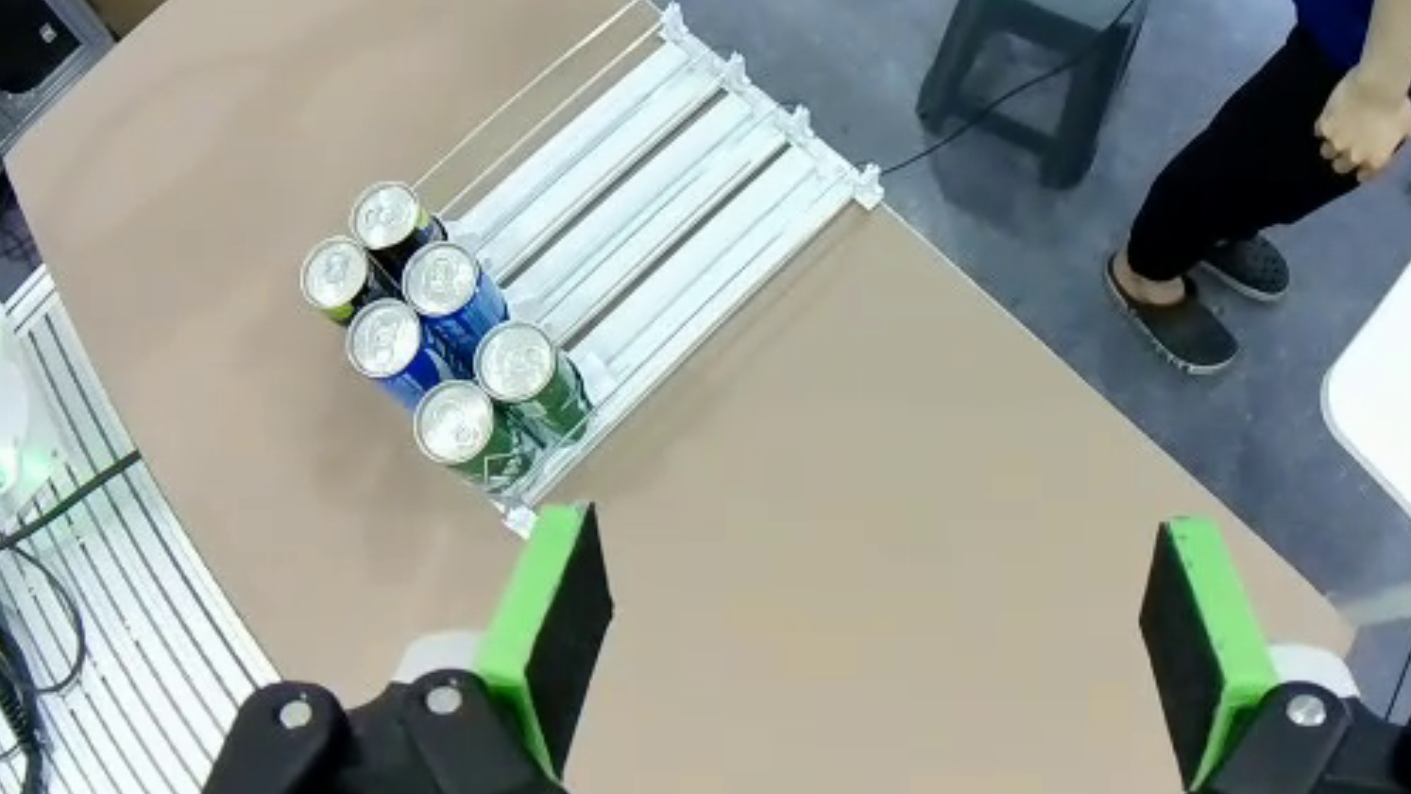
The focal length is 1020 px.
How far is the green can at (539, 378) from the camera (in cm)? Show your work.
Actual size ≈ 4.7 cm
Endpoints: (509, 409), (563, 355)
Apparent size = √((563 − 509)² + (409 − 355)²) = 76 px
Depth = focal length × actual size ÷ apparent size = 1020 × 4.7 ÷ 76 = 63.1 cm
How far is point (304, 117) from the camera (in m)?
0.817
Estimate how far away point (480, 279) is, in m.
0.628
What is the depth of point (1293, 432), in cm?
166.5
